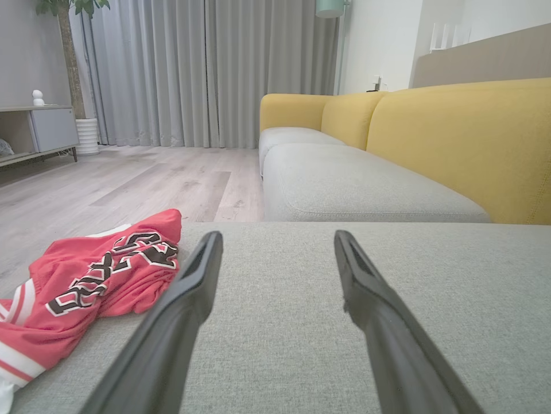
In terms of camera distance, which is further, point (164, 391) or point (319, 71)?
point (319, 71)

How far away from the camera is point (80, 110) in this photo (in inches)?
114.58

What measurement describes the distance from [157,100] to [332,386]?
3955 millimetres

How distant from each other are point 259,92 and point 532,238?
3560mm

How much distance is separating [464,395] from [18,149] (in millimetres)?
2976

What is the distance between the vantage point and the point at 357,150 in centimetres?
149.4

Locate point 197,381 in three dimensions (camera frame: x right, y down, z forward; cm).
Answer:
(-5.9, 13.2, 20.4)

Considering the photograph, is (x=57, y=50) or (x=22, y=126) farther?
(x=57, y=50)

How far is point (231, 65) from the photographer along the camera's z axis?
11.441ft

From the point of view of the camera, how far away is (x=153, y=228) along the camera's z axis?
346 millimetres

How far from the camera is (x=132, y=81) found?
346.1cm

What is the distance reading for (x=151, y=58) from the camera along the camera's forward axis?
3391mm

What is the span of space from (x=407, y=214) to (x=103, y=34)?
4027 mm

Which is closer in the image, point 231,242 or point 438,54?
point 231,242

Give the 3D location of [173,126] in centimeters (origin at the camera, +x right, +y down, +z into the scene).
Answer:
(-132.0, -104.1, 365.9)

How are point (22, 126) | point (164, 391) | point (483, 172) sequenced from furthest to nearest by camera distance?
1. point (22, 126)
2. point (483, 172)
3. point (164, 391)

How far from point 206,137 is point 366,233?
3.579 metres

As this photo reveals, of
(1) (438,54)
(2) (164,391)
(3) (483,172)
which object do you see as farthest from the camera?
(1) (438,54)

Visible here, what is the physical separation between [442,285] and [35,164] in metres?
3.271

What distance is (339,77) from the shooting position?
11.014 ft

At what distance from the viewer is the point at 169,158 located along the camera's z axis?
2932mm

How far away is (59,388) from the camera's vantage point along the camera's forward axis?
196mm

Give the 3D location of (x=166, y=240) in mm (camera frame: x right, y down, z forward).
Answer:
(-136, 42, 350)
